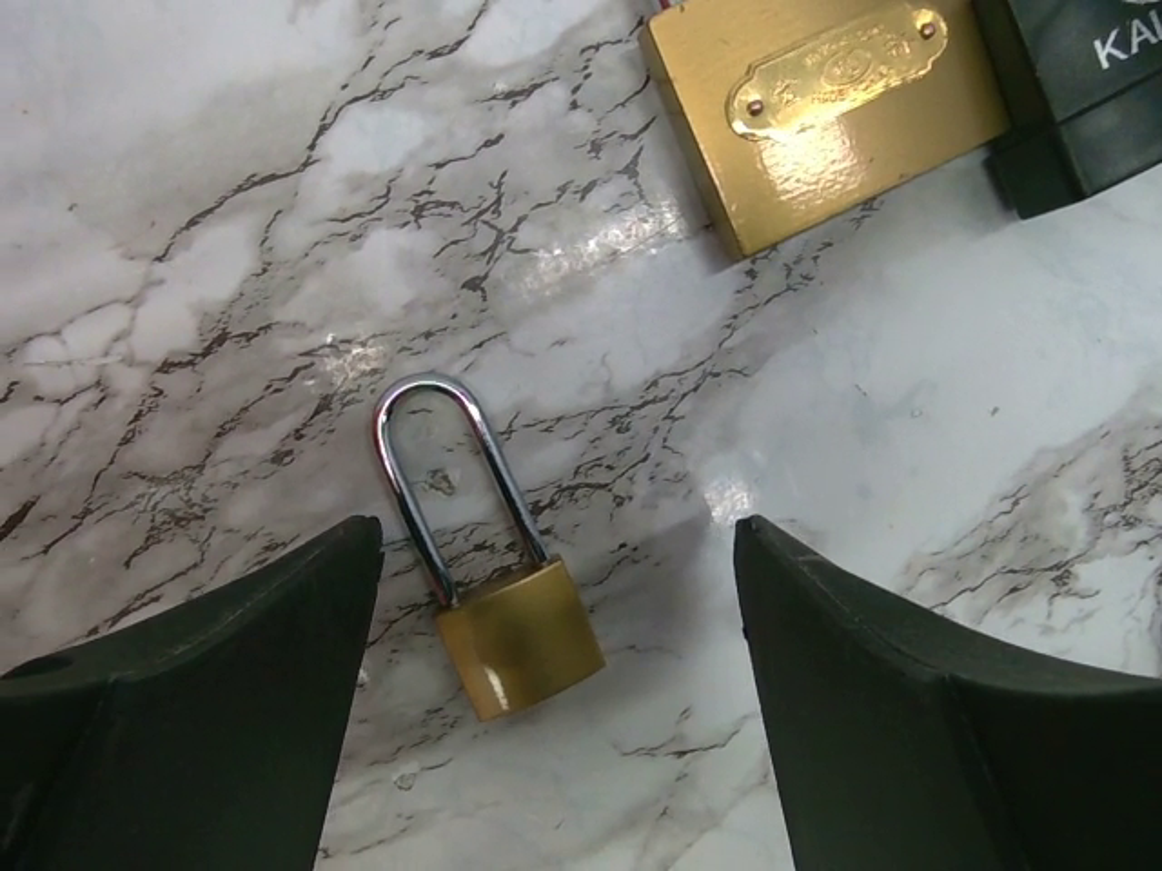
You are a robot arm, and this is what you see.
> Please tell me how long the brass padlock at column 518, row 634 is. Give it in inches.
~2.9 inches
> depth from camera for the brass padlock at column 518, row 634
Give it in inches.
~5.9 inches
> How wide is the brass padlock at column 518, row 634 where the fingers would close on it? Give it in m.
~0.025 metres
